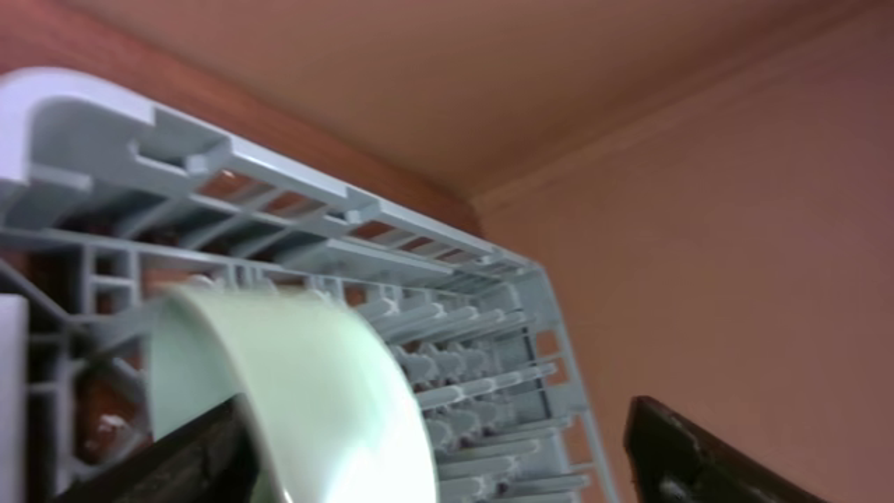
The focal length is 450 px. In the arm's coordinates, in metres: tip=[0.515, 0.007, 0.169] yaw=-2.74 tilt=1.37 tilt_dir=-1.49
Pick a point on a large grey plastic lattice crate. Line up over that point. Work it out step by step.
Large grey plastic lattice crate: at (144, 197)
Going straight down, the gripper lands at: (369, 435)
Offset right in the image ≈ -0.044 m
Offset up in the image ≈ 0.101 m
Image right, in the arm's axes = (cos(yaw), sin(yaw)) = (cos(-2.74), sin(-2.74)) = (-0.920, -0.391)
Image up, in the arm's axes = (-sin(yaw), cos(yaw)) = (0.391, -0.920)
Move = offset right * image right + offset up * image up = -0.044 * (-0.920, -0.391) + 0.101 * (0.391, -0.920) = (0.080, -0.076) m
New position = tip + move = (0.515, 0.007) + (0.080, -0.076) = (0.595, -0.069) m
Distance to move = sqrt(0.080^2 + (-0.076)^2) = 0.110 m
Already lined up (within 0.02 m)? 0.110 >= 0.02, so no
